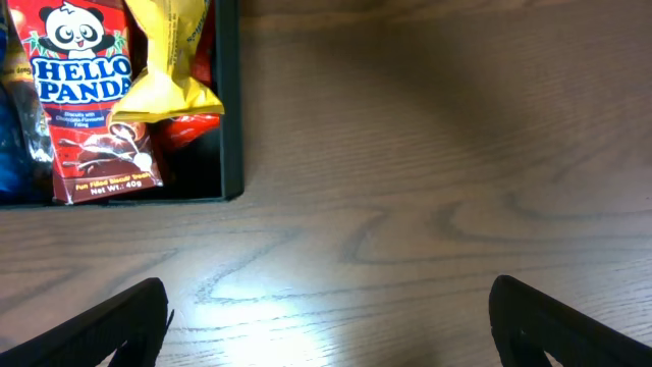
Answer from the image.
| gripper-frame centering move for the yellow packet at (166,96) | left 0.095 m, then up 0.036 m |
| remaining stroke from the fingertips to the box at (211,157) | 0.208 m |
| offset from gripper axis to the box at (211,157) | left 0.102 m, then down 0.033 m |
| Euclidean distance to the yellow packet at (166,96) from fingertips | 0.165 m |
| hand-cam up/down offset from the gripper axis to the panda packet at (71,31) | up 0.072 m |
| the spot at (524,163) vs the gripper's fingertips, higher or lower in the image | higher |
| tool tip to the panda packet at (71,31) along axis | 0.143 m |
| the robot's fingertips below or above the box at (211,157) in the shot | below |
